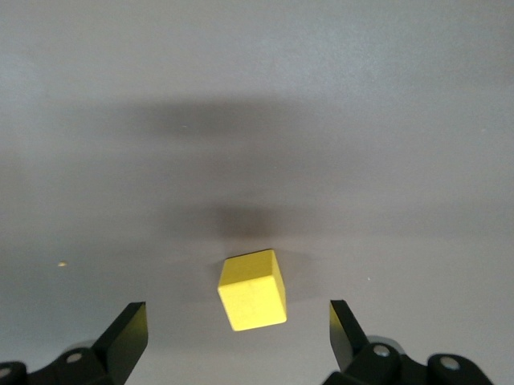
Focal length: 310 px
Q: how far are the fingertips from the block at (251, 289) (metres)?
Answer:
0.099
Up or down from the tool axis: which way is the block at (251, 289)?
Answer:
down
